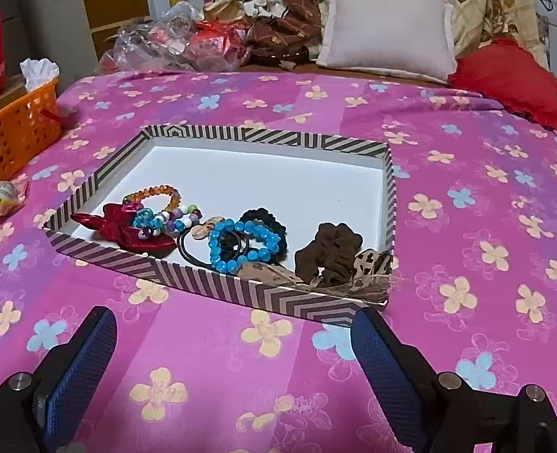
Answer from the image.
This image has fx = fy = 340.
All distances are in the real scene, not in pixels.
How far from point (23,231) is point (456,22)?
121.7 cm

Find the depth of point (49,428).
5.4 cm

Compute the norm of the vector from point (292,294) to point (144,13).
134.4 cm

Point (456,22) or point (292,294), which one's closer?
point (292,294)

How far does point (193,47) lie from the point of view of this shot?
85.1 cm

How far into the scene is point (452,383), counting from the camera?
7.5 cm

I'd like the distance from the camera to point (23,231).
33.2 cm

